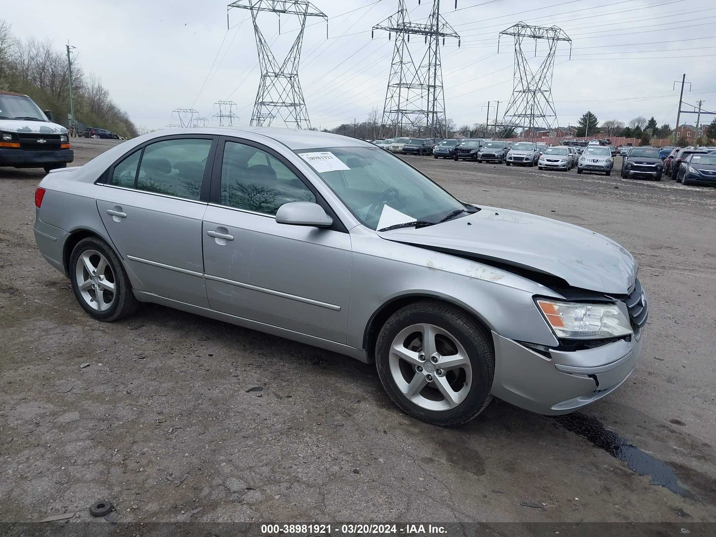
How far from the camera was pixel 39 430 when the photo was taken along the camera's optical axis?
2.99m

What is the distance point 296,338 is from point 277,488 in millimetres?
1232

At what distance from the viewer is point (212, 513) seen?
2416 millimetres

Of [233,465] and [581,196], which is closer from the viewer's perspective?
[233,465]

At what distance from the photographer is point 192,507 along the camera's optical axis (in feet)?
8.03

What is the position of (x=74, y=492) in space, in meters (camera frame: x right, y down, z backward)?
(-1.30, 1.03, -2.51)

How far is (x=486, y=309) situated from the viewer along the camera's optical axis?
9.52 ft

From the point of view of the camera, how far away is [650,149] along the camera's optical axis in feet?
91.0

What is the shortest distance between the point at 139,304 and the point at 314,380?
1.86 metres

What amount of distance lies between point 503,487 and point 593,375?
0.73 m

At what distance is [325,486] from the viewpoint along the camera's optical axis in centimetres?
262

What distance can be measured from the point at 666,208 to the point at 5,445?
1549 centimetres

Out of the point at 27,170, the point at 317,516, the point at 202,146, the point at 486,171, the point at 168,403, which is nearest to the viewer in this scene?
the point at 317,516

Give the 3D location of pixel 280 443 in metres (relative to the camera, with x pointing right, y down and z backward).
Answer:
(-0.42, 0.94, -2.96)

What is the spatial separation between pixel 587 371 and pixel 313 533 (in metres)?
1.56

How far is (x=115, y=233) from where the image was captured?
424 centimetres

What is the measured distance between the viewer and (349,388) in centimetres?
362

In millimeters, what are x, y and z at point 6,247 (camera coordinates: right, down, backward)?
(-4346, -263, -6781)

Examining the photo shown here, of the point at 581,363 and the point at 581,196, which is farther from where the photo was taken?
the point at 581,196

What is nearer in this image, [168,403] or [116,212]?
[168,403]

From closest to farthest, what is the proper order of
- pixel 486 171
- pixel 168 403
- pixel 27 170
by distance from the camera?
pixel 168 403, pixel 27 170, pixel 486 171

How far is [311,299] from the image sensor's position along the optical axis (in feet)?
11.4

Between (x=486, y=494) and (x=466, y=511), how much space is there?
0.57 feet
